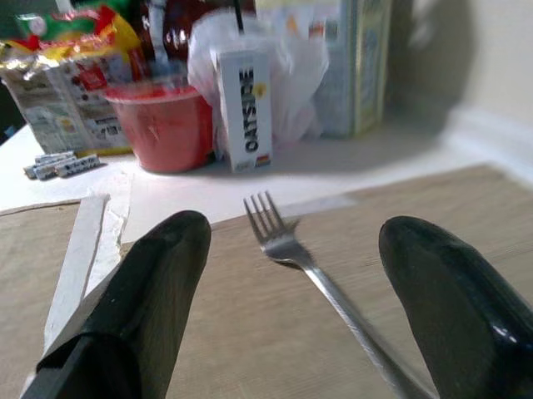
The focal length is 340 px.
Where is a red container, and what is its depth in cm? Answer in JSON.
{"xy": [165, 118], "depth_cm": 32.5}
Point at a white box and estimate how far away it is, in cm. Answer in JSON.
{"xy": [243, 70], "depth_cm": 29.7}
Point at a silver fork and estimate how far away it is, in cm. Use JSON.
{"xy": [280, 245], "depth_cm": 24.0}
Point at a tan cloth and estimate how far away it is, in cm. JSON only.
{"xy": [36, 234], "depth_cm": 27.9}
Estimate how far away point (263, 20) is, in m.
0.382
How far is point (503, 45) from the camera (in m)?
0.310
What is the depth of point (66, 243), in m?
0.266
